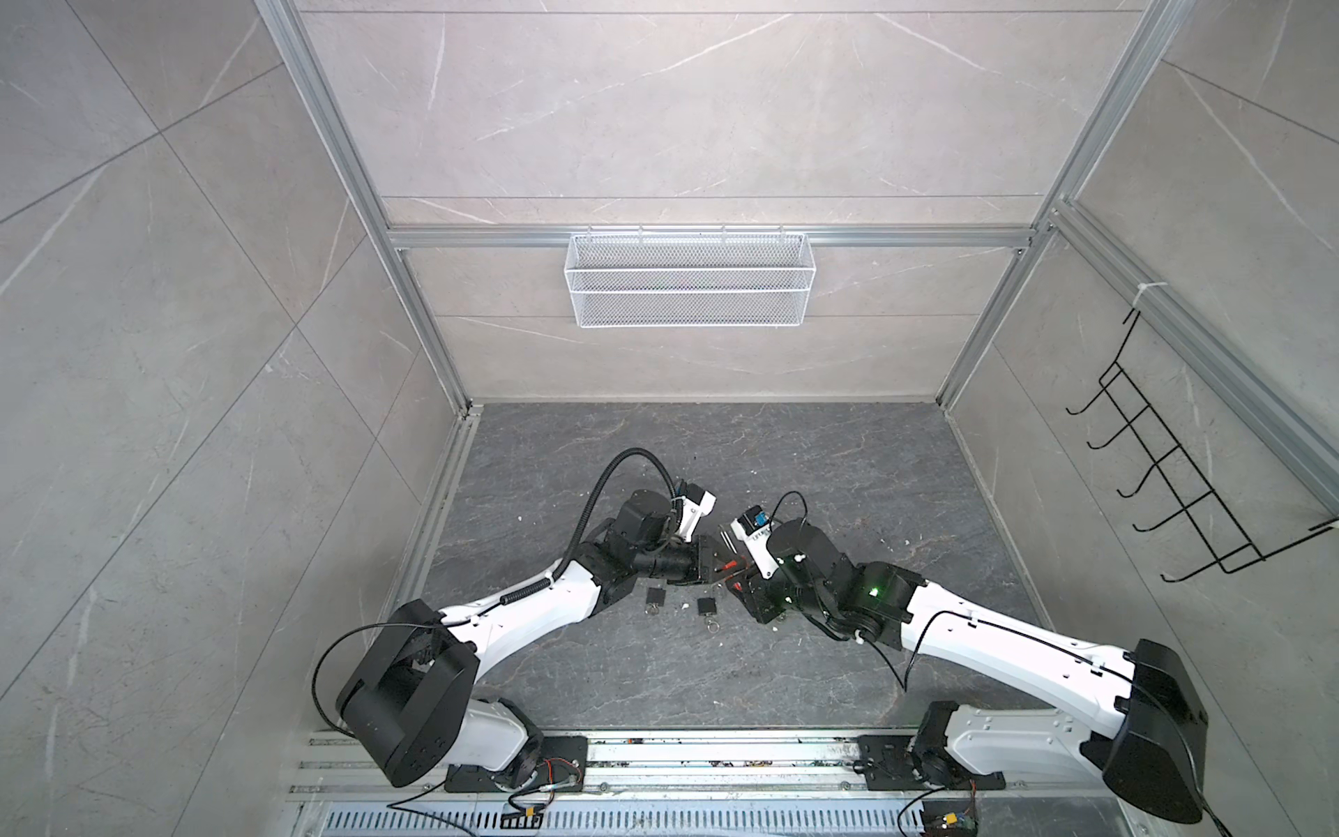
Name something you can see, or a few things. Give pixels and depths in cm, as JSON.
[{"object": "aluminium front rail", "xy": [614, 765], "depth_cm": 76.2}, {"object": "white wire mesh basket", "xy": [616, 287], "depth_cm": 102.3}]
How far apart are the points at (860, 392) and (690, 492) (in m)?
0.691
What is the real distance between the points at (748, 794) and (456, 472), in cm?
83.9
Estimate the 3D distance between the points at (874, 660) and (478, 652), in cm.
66.3
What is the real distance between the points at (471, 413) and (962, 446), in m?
1.188
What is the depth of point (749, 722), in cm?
79.2
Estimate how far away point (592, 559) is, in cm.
63.1
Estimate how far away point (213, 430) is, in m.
0.611
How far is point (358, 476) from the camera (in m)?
0.883
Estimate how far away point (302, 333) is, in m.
0.750
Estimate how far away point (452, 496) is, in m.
1.069
